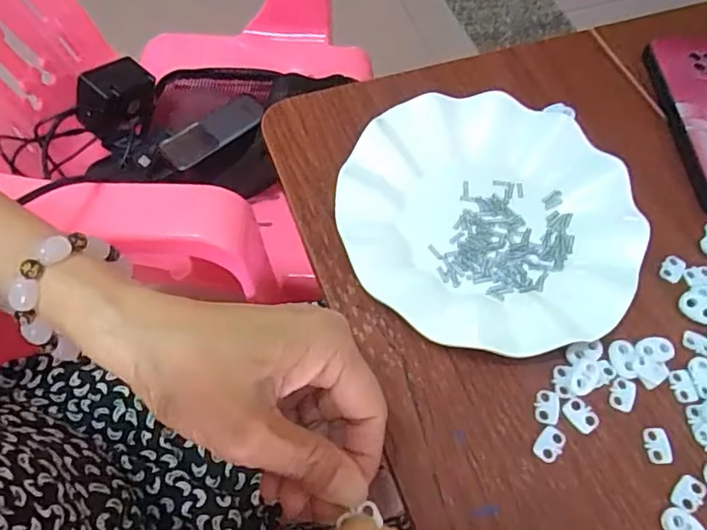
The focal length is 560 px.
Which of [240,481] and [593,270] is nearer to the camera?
[593,270]

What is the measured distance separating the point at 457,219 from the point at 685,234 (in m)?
0.154

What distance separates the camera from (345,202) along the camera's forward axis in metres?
0.348

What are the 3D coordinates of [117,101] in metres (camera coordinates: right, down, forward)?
(-0.270, -0.188, 0.646)

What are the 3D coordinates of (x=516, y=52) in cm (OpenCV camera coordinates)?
(13.4, -17.5, 46.5)

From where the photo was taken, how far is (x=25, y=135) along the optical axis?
1.921 feet

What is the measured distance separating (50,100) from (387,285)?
516 mm

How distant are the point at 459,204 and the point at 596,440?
0.536ft

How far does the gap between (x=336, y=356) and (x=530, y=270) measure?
173mm

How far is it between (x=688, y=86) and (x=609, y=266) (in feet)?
0.638

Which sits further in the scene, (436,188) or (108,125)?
(108,125)

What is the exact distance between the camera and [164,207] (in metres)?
0.435

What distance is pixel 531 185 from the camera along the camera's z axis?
0.383 m

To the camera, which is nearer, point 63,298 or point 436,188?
point 63,298

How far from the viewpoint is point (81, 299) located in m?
0.222

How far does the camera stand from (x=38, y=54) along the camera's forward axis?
623 mm

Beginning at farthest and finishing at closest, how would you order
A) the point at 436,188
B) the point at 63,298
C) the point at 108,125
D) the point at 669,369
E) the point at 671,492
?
the point at 108,125
the point at 436,188
the point at 669,369
the point at 671,492
the point at 63,298

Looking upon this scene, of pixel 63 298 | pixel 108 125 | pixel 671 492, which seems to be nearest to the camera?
pixel 63 298

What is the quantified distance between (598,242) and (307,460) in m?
0.238

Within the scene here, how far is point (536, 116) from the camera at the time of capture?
1.322 ft

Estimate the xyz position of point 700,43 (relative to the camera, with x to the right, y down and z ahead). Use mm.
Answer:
(281, -179, 456)

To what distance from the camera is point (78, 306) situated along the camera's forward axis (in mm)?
222

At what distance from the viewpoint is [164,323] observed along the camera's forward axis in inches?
8.52
